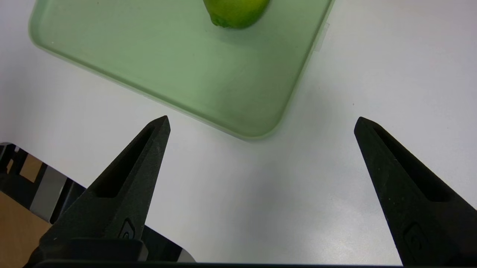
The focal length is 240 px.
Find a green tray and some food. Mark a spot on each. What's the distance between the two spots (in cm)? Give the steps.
Green tray: pixel (221, 72), depth: about 26.9 cm
Food: pixel (236, 14), depth: about 22.4 cm
Gap in the image plane: about 4.5 cm
Depth gap = 26.9 - 22.4 = 4.5 cm
Distance = sqrt(gap in the image plane^2 + depth gap^2) = sqrt(4.5^2 + 4.5^2) = 6.4 cm
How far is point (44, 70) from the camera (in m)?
0.339
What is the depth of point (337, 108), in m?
0.238
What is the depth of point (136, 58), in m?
0.297
